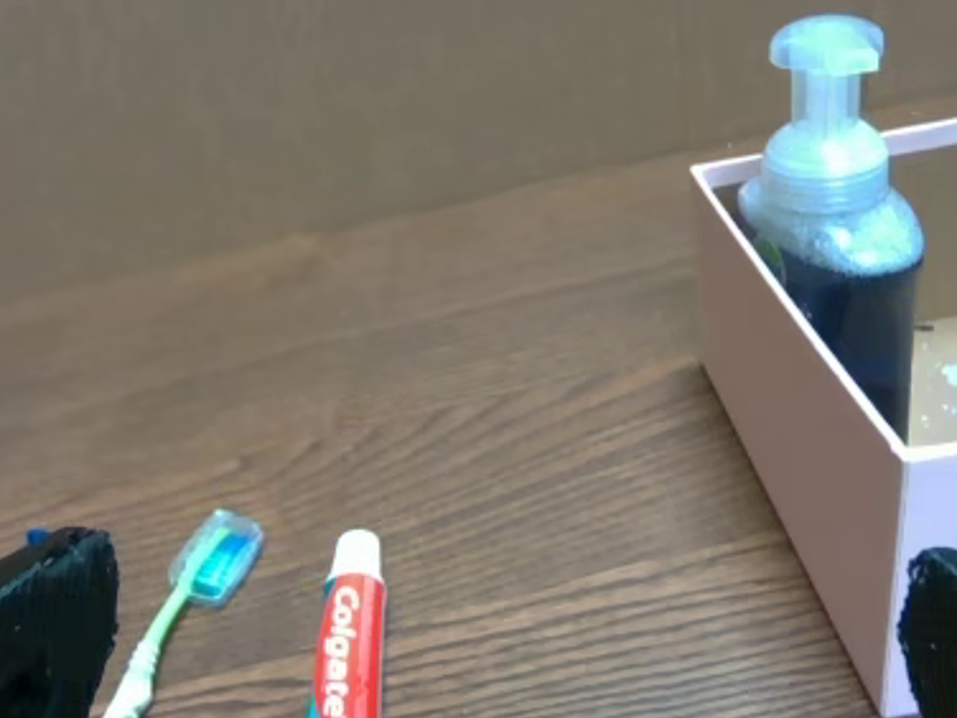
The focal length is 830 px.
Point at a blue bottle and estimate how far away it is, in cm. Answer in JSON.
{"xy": [836, 227], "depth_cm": 27.4}
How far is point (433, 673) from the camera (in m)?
0.278
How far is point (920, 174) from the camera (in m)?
0.344
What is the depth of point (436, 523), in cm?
33.7
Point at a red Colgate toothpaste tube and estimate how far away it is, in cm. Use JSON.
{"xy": [347, 650], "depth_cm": 26.9}
